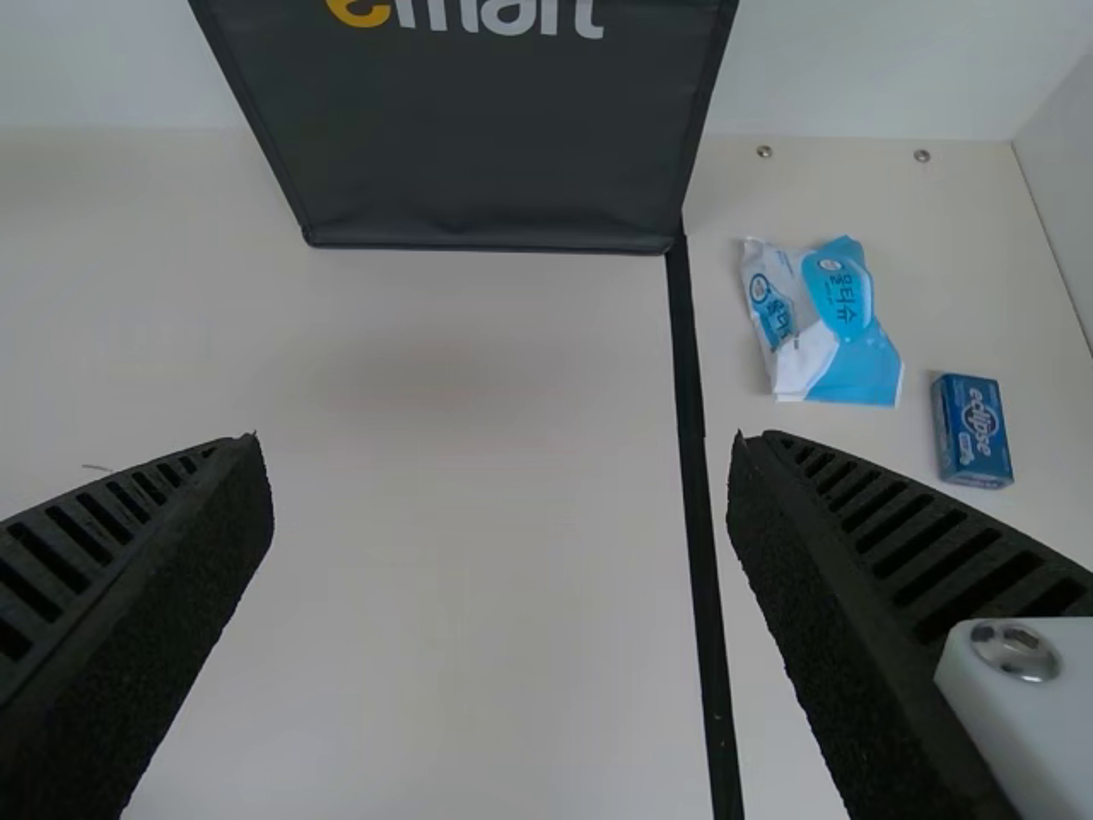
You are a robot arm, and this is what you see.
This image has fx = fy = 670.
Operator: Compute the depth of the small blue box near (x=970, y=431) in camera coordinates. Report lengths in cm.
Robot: Approximately 45.5 cm.
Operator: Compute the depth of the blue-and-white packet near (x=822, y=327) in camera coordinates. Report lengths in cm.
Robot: Approximately 44.1 cm.
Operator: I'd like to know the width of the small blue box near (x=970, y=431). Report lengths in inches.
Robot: Approximately 1.7 in.
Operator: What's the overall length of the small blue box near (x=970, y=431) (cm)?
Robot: Approximately 8.1 cm.
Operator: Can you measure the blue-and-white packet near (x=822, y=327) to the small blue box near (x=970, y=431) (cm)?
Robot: Approximately 13.0 cm.
